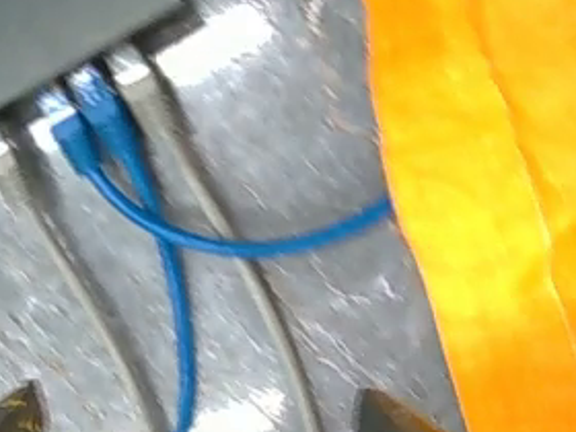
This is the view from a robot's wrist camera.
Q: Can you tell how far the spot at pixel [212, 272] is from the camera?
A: 307 millimeters
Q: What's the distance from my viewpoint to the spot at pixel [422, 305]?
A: 301 millimeters
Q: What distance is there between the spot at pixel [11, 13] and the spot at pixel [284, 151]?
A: 109 millimeters
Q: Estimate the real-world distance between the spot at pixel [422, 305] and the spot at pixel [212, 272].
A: 79 millimeters
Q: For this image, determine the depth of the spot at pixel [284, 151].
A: 303 millimeters
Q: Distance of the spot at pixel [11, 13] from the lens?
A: 284 millimeters
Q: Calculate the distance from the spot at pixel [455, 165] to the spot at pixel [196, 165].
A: 95 millimeters
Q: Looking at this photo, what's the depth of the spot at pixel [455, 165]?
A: 272 millimeters
